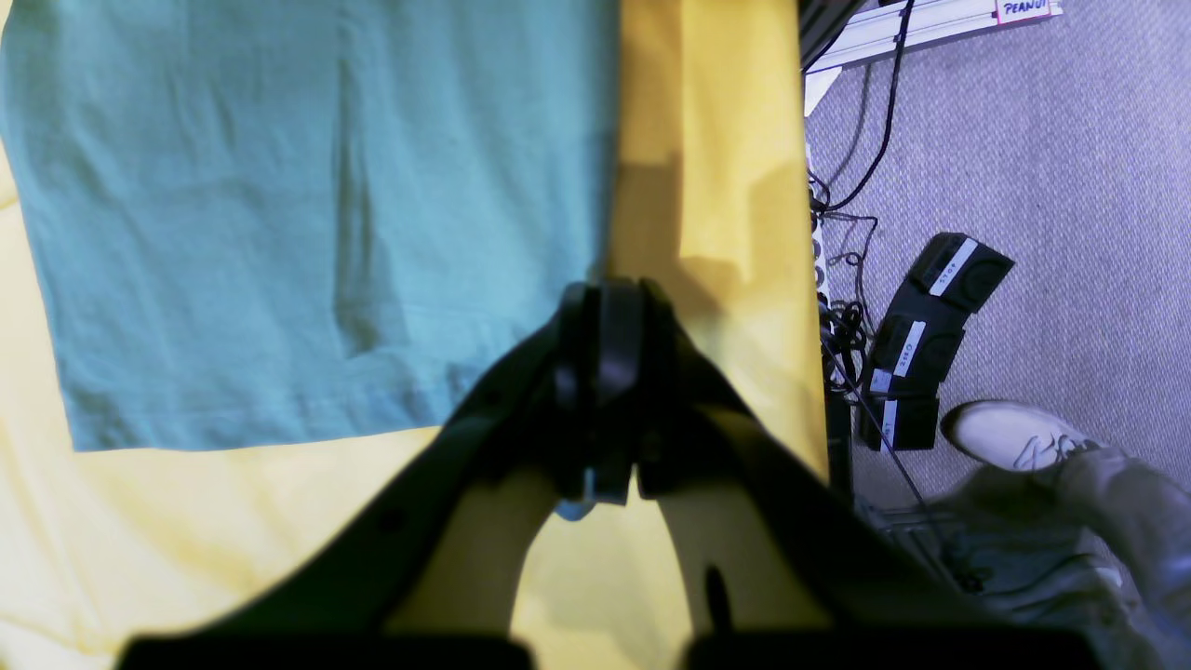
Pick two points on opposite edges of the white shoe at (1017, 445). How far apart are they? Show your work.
Real size ≈ 11.2 cm
Opposite edges: (1011, 471), (1027, 406)
Size in pixels = √((1027 − 1011)² + (471 − 406)²) = 67 px
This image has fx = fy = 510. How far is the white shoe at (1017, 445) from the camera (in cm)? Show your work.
Depth = focal length × real size / size in pixels = 510 × 11.2 / 67 = 85.3 cm
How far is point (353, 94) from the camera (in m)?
0.171
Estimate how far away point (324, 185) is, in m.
0.180
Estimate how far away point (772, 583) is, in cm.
6.1
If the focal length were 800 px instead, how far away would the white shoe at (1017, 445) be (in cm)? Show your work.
Depth = focal length × real size / size in pixels = 800 × 11.2 / 67 = 133.7 cm
